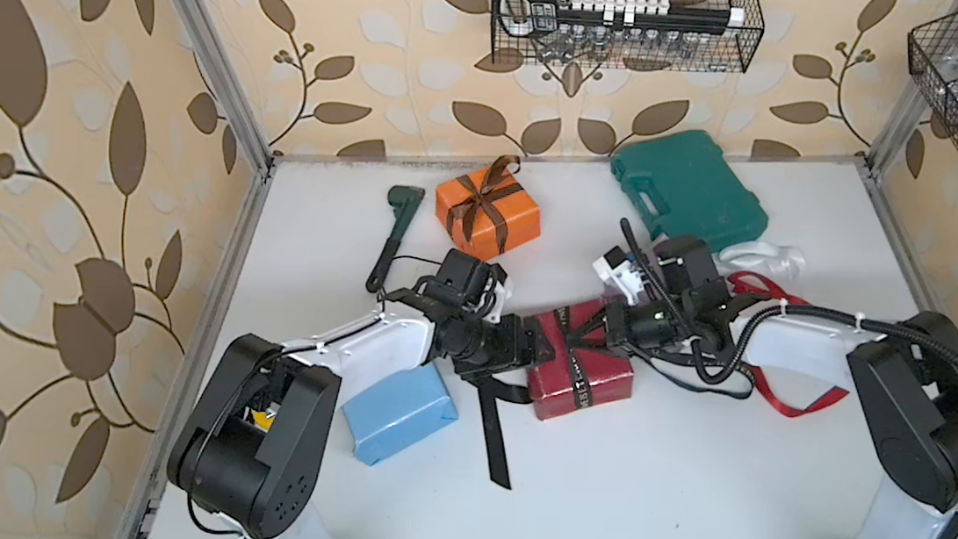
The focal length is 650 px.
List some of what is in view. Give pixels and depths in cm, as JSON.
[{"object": "green plastic tool case", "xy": [682, 183], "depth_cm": 113.2}]
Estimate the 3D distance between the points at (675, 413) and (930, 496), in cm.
44.0
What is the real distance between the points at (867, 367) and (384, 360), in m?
0.405
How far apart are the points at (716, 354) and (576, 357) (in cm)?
21.3
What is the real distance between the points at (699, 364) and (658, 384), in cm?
25.3
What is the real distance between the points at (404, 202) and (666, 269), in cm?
53.7
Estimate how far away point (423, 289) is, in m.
0.755
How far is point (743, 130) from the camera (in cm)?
120.3
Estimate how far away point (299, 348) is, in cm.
52.5
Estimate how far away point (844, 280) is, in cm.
105.2
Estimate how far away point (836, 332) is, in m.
0.573
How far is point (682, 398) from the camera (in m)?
0.924
